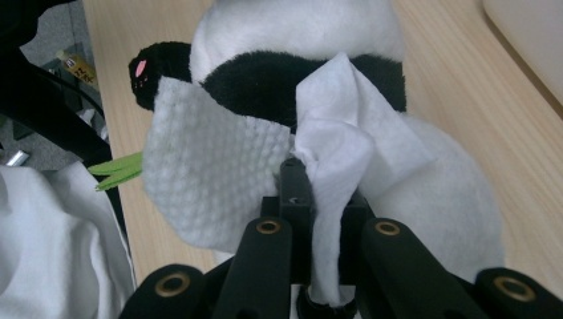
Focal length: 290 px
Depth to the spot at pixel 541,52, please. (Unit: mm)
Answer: Around 191 mm.
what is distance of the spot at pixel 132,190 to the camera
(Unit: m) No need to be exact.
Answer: The spot at pixel 132,190 sits about 0.24 m away.
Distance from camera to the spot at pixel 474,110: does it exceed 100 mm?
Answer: yes
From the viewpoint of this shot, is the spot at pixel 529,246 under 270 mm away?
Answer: yes
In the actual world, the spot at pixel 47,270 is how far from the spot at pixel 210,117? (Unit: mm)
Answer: ~281 mm
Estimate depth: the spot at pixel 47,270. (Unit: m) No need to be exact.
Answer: Looks like 0.26 m.
